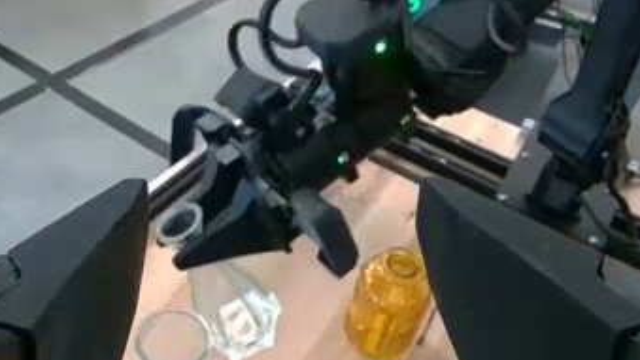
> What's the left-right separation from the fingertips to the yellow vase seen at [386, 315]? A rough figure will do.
right: 11 centimetres
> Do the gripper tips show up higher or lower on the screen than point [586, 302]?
higher
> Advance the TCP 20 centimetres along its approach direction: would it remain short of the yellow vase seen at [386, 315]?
yes
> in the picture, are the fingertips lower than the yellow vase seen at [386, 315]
no
